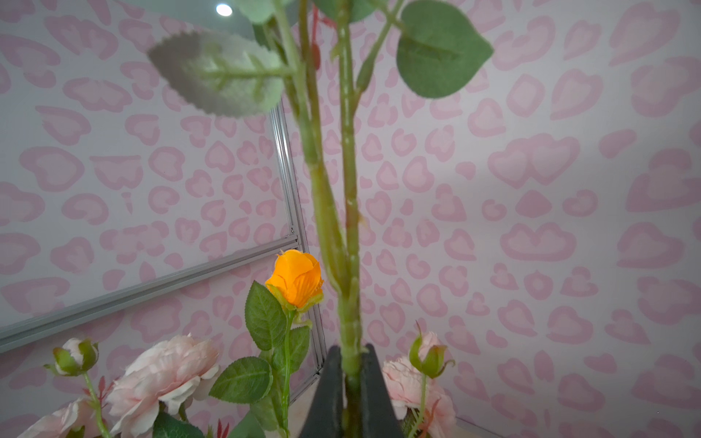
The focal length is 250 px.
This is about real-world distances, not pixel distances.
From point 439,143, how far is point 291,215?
46.8 centimetres

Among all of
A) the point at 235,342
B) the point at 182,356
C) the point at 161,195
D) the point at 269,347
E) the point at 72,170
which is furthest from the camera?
the point at 235,342

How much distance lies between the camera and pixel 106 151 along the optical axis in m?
0.474

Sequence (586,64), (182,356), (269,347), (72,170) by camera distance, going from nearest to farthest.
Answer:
1. (182,356)
2. (269,347)
3. (586,64)
4. (72,170)

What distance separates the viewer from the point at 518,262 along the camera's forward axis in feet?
1.434

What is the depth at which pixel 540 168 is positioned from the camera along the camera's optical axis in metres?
0.398

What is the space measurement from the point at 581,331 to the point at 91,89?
0.952 m

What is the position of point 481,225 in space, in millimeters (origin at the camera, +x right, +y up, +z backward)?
(254, -10, -466)

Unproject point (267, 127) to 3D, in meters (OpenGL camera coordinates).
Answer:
(-0.243, 0.260, -0.734)

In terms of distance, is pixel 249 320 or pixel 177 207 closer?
pixel 249 320

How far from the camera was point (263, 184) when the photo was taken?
71.8 cm

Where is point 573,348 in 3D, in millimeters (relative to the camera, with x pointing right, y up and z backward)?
(373, -200, -406)

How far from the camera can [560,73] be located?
1.201ft

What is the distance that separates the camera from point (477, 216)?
0.469 metres

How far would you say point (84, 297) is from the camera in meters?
0.444

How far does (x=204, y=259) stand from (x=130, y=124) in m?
0.304

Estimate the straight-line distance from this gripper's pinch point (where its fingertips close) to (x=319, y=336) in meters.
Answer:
0.789

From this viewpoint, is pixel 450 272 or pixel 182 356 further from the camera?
pixel 450 272

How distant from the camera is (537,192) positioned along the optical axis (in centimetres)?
40.5

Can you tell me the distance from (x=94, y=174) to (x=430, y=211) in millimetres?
660

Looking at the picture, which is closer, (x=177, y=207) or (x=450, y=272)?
(x=450, y=272)

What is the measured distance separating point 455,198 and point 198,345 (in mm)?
463

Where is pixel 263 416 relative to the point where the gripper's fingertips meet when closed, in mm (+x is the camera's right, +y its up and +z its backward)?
(-67, -98, -103)

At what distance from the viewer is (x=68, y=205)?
434 mm

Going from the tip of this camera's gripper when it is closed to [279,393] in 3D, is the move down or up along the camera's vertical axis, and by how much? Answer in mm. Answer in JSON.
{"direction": "down", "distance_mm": 91}

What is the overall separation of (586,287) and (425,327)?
304 millimetres

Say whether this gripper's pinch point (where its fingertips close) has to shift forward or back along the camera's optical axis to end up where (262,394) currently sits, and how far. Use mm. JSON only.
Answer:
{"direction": "forward", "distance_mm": 111}
